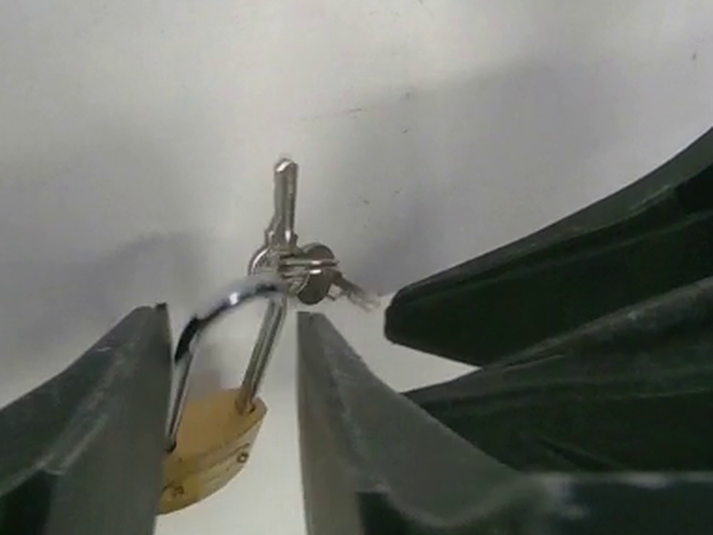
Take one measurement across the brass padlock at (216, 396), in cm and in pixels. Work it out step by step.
Actual span ~ 5.5 cm
Opposite edges: (194, 501), (241, 281)
Span in pixels = sqrt((241 - 194)**2 + (501 - 281)**2) = 225 px
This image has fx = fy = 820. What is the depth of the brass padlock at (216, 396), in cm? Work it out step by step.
Distance = focal length * actual span / span in pixels = 820 * 5.5 / 225 = 20.0 cm
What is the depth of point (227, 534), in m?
0.213
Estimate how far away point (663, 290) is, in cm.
18.3
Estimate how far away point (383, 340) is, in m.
0.231
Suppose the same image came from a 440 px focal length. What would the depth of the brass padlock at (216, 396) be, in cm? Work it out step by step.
Distance = focal length * actual span / span in pixels = 440 * 5.5 / 225 = 10.8 cm
